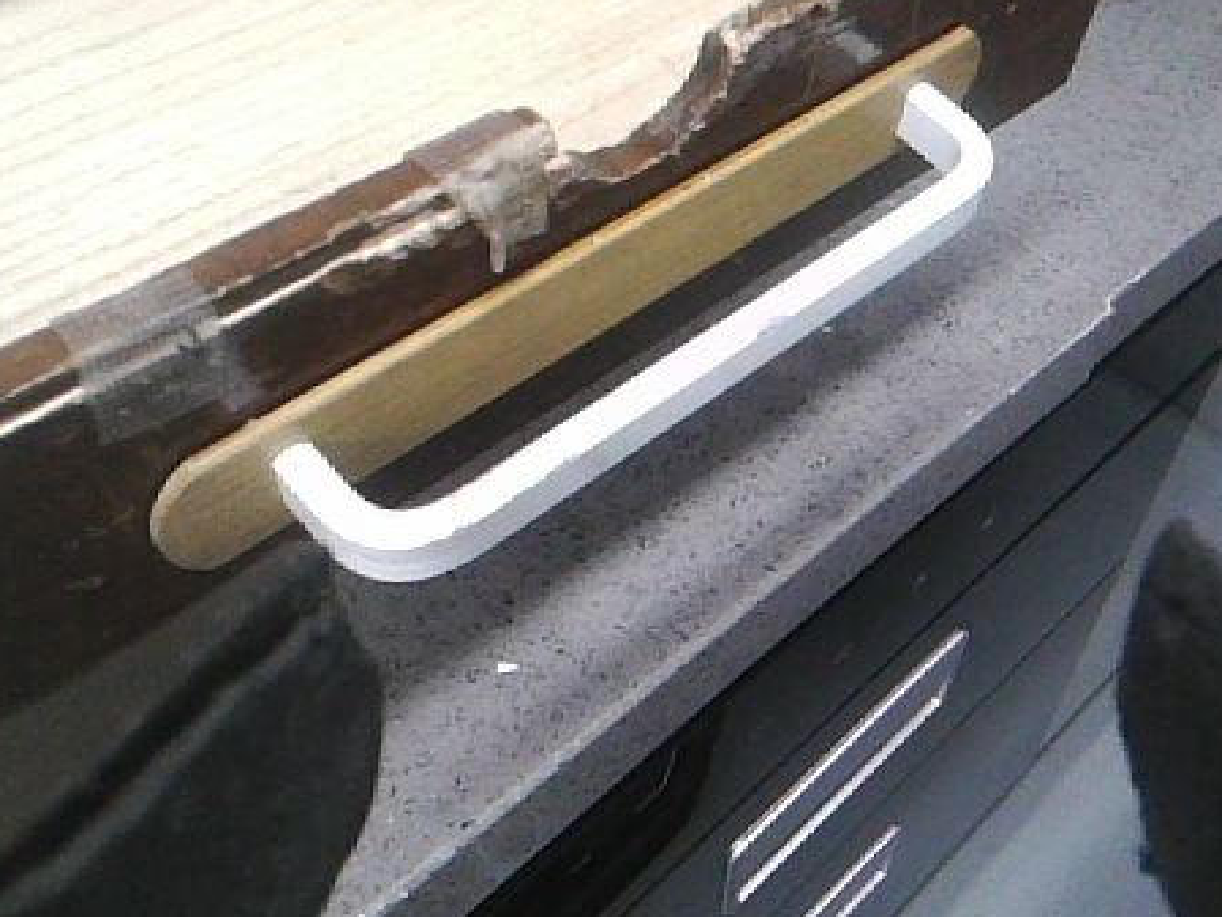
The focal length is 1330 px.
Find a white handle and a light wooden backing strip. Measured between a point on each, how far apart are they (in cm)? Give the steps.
White handle: pixel (395, 545), depth ≈ 21.3 cm
Light wooden backing strip: pixel (404, 395), depth ≈ 23.2 cm
Offset across the image ≈ 2.3 cm
Depth offset = 23.2 − 21.3 = 1.9 cm
Total distance = √(offset across the image² + depth offset²) = √(2.3² + 1.9²) = 3.0 cm
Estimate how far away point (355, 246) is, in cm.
20.9
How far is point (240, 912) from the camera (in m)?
0.089
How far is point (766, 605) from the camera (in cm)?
38.6
